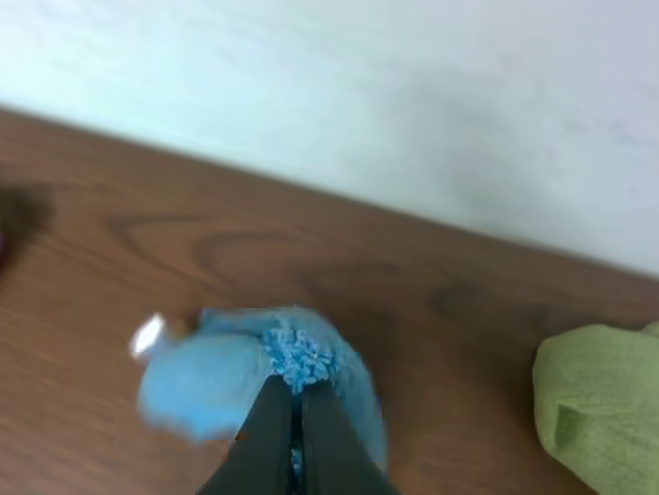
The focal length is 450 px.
How far is pixel 563,145 from where the picture was taken?
[A] 399 mm
[B] 203 mm
A
Measure pixel 650,472 to pixel 611,290, straight line.
[A] 79 mm
[B] 375 mm
[C] 172 mm
[D] 819 mm
C
Tell me how far into the scene pixel 98,387 sits, measured from the camera.
[A] 721 mm
[B] 361 mm
B
From where the camera is, is pixel 650,472 the more distant one compared to pixel 92,102?
[A] Yes
[B] No
B
From the camera, how far is pixel 611,290?
[A] 154 mm
[B] 270 mm
[C] 831 mm
[D] 474 mm
D
